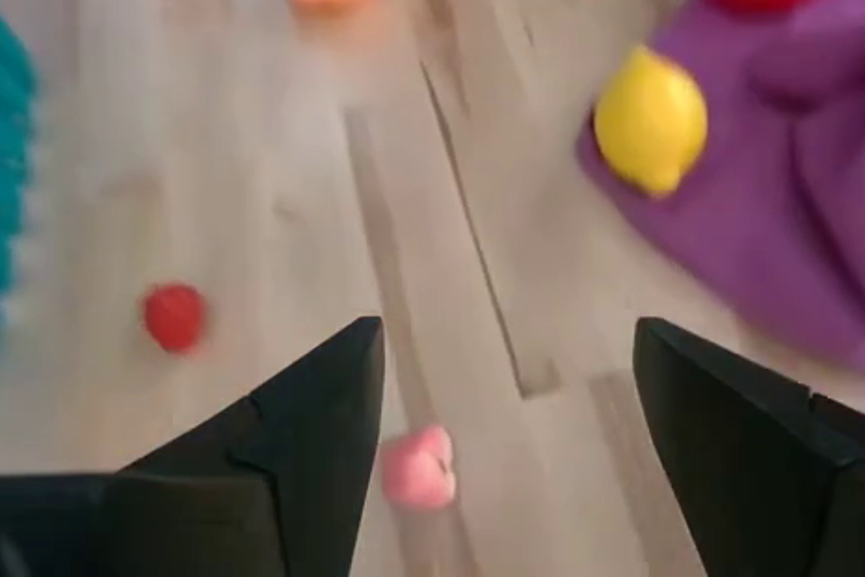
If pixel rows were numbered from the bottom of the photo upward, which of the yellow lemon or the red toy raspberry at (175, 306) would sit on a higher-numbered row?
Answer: the yellow lemon
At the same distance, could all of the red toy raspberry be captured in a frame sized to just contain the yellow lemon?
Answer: yes
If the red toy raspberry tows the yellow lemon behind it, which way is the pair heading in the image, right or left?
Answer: left
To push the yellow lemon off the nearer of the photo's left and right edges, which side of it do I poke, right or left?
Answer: left
